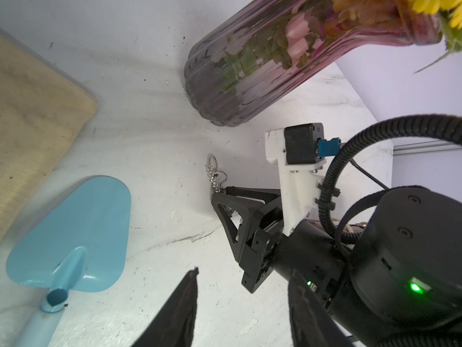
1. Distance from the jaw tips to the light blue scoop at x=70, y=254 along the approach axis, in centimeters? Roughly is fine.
4 centimeters
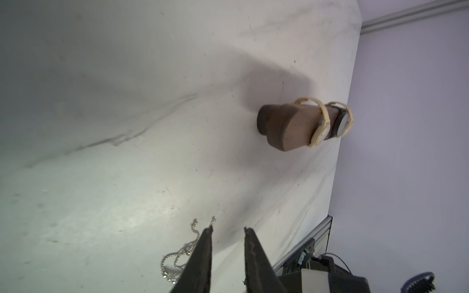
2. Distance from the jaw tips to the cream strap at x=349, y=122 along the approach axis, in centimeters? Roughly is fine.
22 centimeters
